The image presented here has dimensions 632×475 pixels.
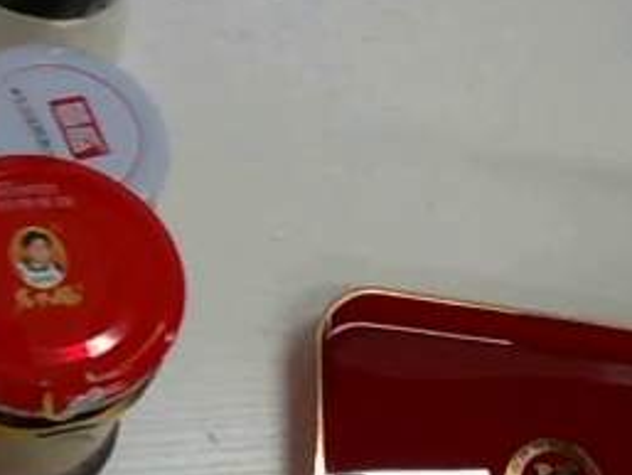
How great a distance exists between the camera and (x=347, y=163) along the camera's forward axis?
17.96 inches

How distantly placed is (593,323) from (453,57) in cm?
15.9

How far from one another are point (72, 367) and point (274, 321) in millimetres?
181

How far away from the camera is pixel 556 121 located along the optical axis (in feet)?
1.697

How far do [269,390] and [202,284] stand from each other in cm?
5.1

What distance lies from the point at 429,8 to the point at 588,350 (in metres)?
0.198

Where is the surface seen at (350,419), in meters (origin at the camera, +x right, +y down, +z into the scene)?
(0.014, 0.075, 0.395)

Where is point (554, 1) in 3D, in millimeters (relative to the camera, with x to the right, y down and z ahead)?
(137, -134, 559)

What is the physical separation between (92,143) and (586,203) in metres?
0.282

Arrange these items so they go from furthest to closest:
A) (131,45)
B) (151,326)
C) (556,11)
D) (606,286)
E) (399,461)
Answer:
(556,11) > (606,286) > (131,45) > (399,461) > (151,326)

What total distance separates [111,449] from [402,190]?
0.187 metres

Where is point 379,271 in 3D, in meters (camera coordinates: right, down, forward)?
(0.029, 0.016, 0.436)

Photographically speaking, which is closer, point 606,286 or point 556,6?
point 606,286

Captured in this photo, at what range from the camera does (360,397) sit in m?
0.401

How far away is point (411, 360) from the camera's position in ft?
1.370

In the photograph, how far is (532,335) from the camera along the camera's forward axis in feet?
1.437

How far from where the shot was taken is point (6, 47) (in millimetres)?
341

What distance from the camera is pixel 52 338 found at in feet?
0.761

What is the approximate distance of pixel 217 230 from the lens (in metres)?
0.418

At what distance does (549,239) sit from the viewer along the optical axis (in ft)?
1.569

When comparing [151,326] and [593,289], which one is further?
[593,289]

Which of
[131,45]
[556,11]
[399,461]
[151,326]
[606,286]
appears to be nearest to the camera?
[151,326]

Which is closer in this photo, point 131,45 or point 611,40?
point 131,45
